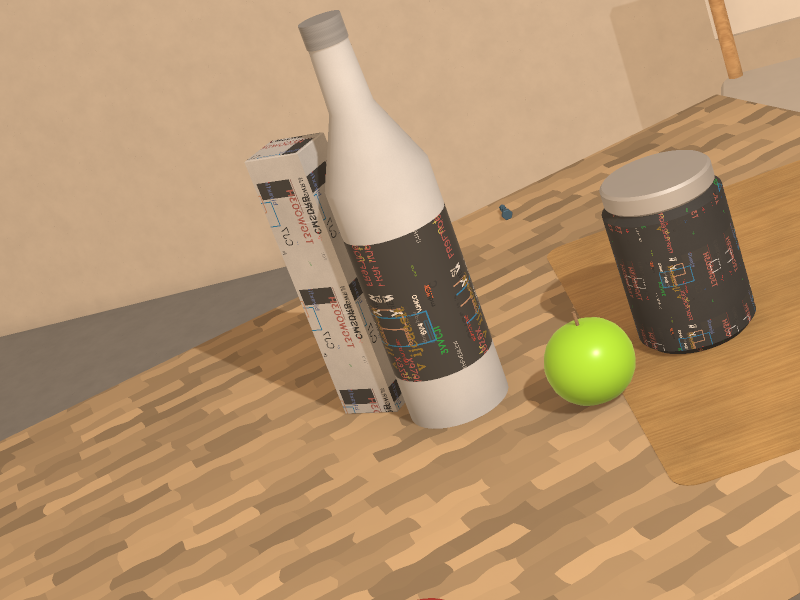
viewer distance to the box at (323, 271):
108.8 cm.
estimated 3D distance, the bottle at (402, 245) to the box at (323, 271):
9.1 cm.
farther object (the surface at (471, 266) | the surface at (711, 214)):
The surface at (471, 266).
